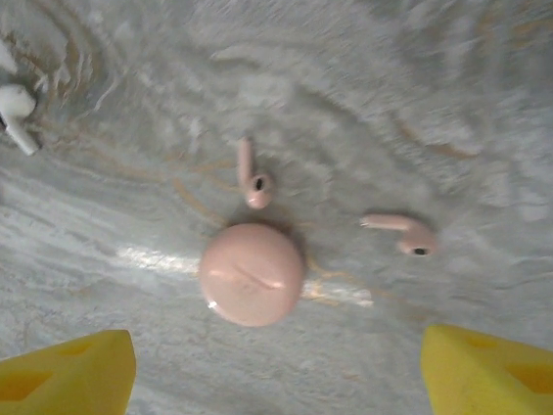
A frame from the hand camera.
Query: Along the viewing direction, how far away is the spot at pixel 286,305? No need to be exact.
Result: Approx. 17 cm.
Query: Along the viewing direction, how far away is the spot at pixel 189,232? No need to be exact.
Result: Approx. 19 cm.
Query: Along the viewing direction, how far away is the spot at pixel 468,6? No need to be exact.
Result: Approx. 15 cm.
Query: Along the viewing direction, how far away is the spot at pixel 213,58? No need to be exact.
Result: Approx. 17 cm.
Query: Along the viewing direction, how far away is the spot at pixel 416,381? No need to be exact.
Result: Approx. 20 cm.
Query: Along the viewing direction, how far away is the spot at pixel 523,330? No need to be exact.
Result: Approx. 18 cm.
